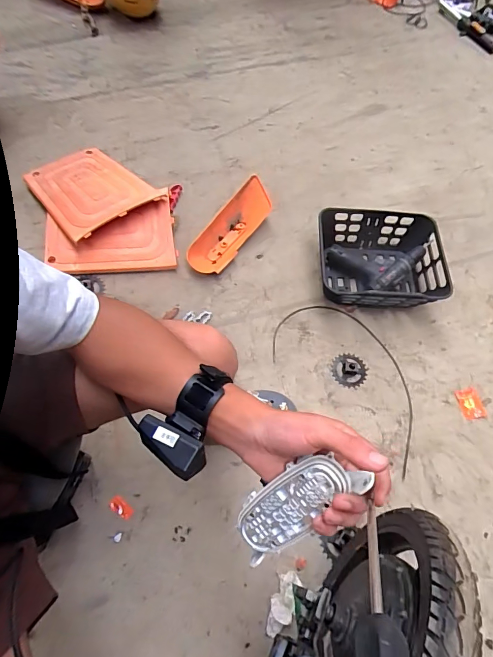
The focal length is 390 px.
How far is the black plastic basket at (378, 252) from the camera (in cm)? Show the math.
Edge pixels: (319, 258), (446, 258)
Physical span ≈ 33.5 cm
Span in the image = 446 - 319 = 127 px
Depth = focal length * physical span / span in the image = 390 * 33.5 / 127 = 102.9 cm
